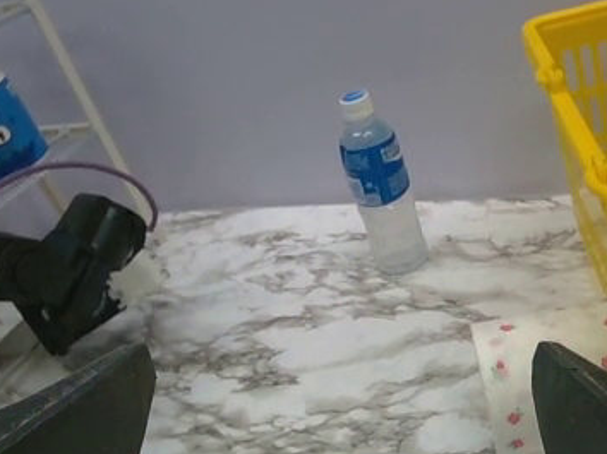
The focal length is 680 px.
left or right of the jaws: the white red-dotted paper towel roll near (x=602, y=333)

right

